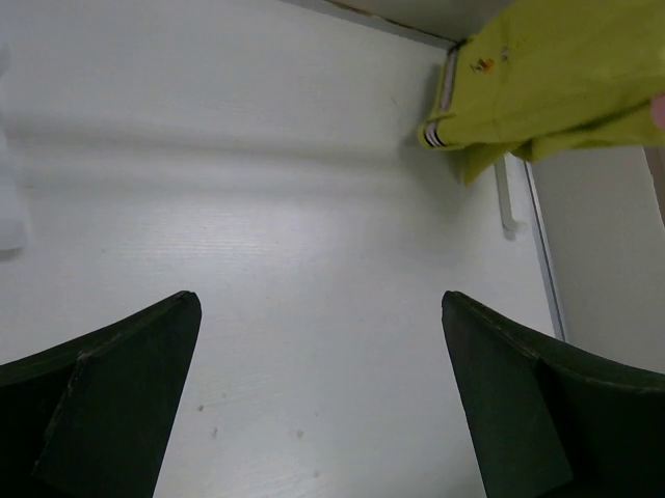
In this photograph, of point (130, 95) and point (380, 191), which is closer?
point (130, 95)

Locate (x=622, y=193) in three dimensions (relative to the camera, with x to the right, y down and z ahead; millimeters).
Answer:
(480, -103, 672)

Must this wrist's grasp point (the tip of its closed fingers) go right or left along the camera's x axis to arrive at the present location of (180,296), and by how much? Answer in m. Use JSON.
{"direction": "left", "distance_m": 0.046}

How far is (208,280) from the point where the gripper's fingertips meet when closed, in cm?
29.3

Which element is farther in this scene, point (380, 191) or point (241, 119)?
point (380, 191)

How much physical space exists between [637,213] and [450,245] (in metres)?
0.337

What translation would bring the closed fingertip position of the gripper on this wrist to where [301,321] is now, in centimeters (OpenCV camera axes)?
(-3.2, 5.8, 30.7)

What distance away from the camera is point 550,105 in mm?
420

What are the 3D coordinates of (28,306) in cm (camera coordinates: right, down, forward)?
(-25.8, 4.3, 33.8)

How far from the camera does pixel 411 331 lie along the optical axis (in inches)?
20.77

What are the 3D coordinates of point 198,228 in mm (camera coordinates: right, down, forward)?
(-142, -27, 422)

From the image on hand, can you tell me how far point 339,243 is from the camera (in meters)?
0.502

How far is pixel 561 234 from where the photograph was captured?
2.420 ft

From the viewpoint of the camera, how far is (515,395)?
91mm

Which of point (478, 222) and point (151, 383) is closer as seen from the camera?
point (151, 383)

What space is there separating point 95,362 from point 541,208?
0.813 meters

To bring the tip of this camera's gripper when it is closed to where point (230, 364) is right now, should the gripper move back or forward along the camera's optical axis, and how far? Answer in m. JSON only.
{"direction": "forward", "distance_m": 0.259}

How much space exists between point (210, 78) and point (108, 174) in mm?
164

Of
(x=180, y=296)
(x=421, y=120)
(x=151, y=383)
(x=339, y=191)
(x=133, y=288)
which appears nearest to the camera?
(x=151, y=383)

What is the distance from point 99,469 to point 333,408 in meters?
0.388

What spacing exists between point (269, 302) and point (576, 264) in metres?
0.575

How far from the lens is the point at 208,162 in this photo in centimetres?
44.1

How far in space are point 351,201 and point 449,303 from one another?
0.391 m

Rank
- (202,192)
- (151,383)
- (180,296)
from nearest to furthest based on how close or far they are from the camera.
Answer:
(151,383) → (180,296) → (202,192)

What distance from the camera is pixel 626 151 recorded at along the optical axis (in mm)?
670

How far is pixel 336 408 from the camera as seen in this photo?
454mm

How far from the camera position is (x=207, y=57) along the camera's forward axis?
46.8 cm
